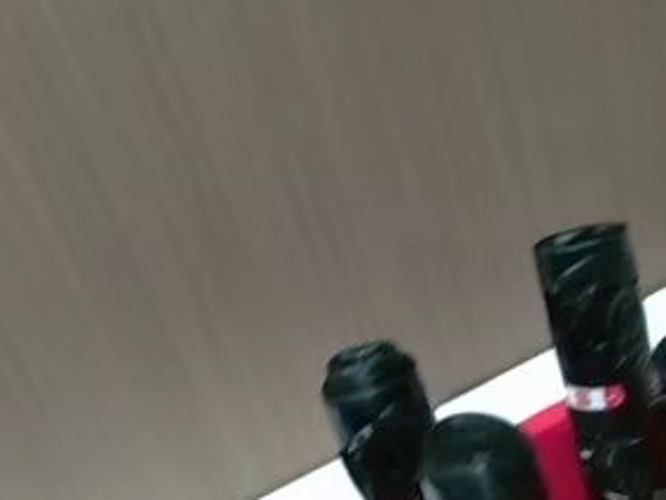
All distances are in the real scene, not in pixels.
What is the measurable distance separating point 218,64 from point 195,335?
161 mm

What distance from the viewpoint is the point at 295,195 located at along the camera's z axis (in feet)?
1.856

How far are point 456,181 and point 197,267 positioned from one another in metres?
0.177

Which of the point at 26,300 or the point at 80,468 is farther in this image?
the point at 80,468

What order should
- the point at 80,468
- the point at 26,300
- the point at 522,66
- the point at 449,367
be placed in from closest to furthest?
the point at 26,300
the point at 80,468
the point at 522,66
the point at 449,367

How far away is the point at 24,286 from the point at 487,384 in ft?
1.031

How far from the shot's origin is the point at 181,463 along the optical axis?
583 millimetres

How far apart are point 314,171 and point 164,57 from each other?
111 mm

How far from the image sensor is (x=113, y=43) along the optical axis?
0.510m

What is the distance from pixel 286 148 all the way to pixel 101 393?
7.07 inches

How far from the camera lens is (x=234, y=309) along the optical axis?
57.1 cm

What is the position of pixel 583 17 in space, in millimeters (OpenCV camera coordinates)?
(168, -156, 603)

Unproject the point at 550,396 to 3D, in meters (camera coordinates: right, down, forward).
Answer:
(0.147, 0.098, 0.611)

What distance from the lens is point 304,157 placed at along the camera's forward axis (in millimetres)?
562

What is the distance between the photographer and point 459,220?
2.002 ft

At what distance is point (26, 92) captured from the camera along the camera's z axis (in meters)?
0.501

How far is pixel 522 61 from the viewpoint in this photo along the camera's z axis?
59.6cm

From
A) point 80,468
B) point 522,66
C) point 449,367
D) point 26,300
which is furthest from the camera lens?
point 449,367

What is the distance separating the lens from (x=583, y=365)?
0.420m

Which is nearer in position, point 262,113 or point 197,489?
point 262,113

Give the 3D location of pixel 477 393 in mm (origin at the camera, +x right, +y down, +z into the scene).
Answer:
(103, 101, 643)

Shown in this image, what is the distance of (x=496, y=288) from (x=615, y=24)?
0.199m

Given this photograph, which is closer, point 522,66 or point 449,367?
point 522,66
